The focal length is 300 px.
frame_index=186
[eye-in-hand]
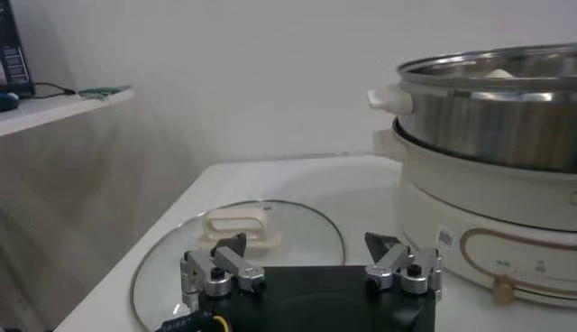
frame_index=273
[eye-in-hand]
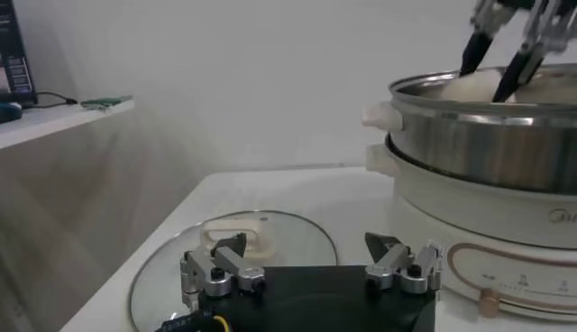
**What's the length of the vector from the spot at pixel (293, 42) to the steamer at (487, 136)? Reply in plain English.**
I get 478mm.

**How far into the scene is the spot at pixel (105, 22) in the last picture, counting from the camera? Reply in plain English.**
Looks like 660mm.

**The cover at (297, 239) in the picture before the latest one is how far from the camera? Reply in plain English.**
I'd estimate 421mm.

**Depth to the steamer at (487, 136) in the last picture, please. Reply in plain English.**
Roughly 247mm from the viewpoint.

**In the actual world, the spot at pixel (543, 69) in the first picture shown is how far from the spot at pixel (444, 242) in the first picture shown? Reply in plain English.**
That's roughly 290mm.

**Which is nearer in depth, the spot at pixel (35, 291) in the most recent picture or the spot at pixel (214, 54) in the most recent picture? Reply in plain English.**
The spot at pixel (214, 54) in the most recent picture is nearer the lens.

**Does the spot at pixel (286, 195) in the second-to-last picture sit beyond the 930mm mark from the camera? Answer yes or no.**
No

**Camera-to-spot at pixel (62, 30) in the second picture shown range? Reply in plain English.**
Maybe 678mm.

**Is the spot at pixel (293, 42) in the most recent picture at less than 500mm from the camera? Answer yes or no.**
No

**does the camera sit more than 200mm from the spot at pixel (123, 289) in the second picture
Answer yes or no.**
Yes

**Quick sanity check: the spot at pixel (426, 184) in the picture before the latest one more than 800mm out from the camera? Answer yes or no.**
No

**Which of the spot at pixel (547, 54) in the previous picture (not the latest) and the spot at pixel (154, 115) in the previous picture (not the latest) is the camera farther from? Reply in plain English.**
My answer is the spot at pixel (154, 115) in the previous picture (not the latest).

